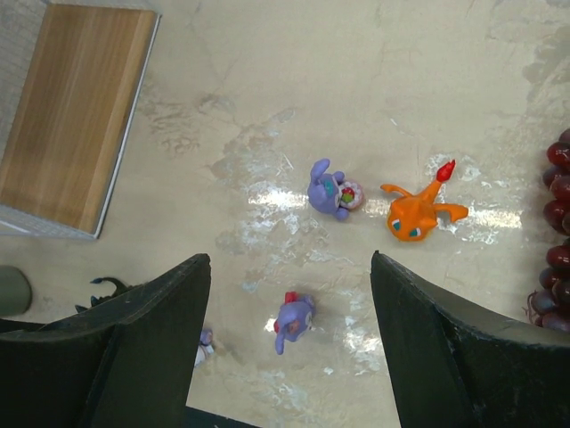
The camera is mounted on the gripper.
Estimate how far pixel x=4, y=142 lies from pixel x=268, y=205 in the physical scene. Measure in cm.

40.5

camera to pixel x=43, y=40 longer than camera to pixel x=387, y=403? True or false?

true

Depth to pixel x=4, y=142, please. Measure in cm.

48.7

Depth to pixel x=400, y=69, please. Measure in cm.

35.2

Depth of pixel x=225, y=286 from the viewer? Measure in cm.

38.4

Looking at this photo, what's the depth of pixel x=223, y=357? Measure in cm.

37.8

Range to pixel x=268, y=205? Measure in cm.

37.9

